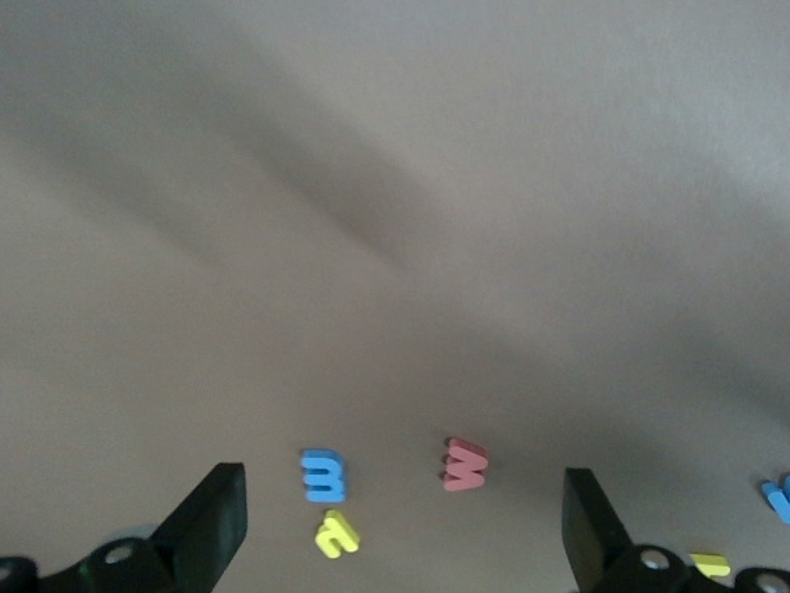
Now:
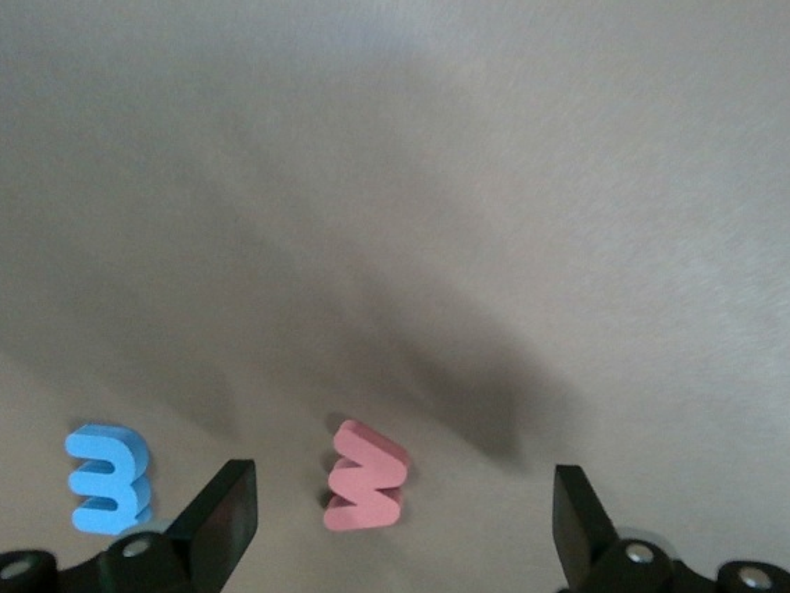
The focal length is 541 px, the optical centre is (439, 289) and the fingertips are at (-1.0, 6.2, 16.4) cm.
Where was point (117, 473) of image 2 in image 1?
[331, 474]
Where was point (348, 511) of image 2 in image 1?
[456, 482]
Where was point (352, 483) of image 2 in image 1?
[458, 469]
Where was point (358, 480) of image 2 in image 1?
[461, 468]
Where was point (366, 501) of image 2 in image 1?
[466, 477]
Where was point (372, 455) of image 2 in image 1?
[468, 456]
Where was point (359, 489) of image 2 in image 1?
[462, 471]
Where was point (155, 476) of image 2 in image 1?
[347, 472]
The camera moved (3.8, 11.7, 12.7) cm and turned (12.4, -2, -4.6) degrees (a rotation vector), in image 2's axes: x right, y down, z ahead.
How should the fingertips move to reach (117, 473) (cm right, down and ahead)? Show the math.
Same point in image 1: (331, 474)
Lens distortion: small
Without the rotation = (331, 474) rotated by (-12.4, 2, 4.6) degrees = (319, 606)
Disparity in x = 319 - 117 = 202 px
Pixels from centre = 319 - 439 = -120 px
Depth = (focal length * move right - pixels from centre * move ahead) / disparity = (541 * 3.8 - (-120) * 12.7) / 202 = (2055.8 - (-1524)) / 202 = 3579.8 / 202 = 17.7 cm
Right of the camera ~ -10.7 cm
Down from the camera ~ 6.1 cm
Offset = (right, down, depth) - fingertips = (-10.7, 6.1, 17.7) - (-1.0, 6.2, 16.4) = (-9.7, -0.1, 1.3) cm
Between the fingers? no
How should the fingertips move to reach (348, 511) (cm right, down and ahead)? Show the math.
Same point in image 1: (456, 482)
Lens distortion: small
Without the rotation = (456, 482) rotated by (-12.4, 2, 4.6) degrees = (456, 629)
Disparity in y = 629 - 511 = 118 px
Pixels from centre = 629 - 289 = 340 px
Depth = (focal length * move down - pixels from centre * move ahead) / disparity = (541 * 11.7 - 340 * 12.7) / 118 = (6329.7 - 4318) / 118 = 2011.7 / 118 = 17.0 cm
Right of the camera = (x - centre x) * depth / focal length = (348 - 439) * 17.0 / 541 = -2.9 cm
Down from the camera = (y - centre y) * depth / focal length = (511 - 289) * 17.0 / 541 = 7.0 cm
Offset = (right, down, depth) - fingertips = (-2.9, 7.0, 17.0) - (-1.0, 6.2, 16.4) = (-1.9, 0.8, 0.6) cm
Between the fingers? maybe
